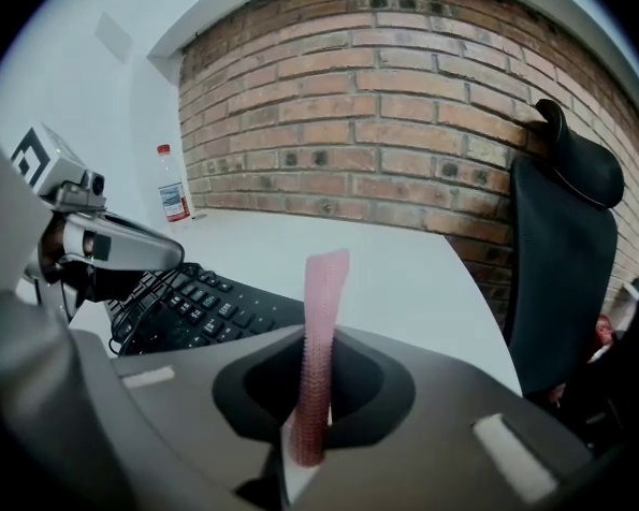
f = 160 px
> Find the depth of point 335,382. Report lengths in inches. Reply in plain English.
Point 335,382 sits 3.1 inches from the camera.
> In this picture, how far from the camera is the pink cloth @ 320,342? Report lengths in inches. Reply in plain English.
From the viewpoint of this photo, the pink cloth @ 320,342 is 3.2 inches away.
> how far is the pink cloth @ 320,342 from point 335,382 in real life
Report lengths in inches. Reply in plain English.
The straight-line distance between point 335,382 and the pink cloth @ 320,342 is 1.1 inches.
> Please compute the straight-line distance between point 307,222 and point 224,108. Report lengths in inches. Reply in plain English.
The estimated distance from point 224,108 to point 307,222 is 17.4 inches.
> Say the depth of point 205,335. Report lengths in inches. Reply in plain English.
From the viewpoint of this photo, point 205,335 is 4.2 inches away.
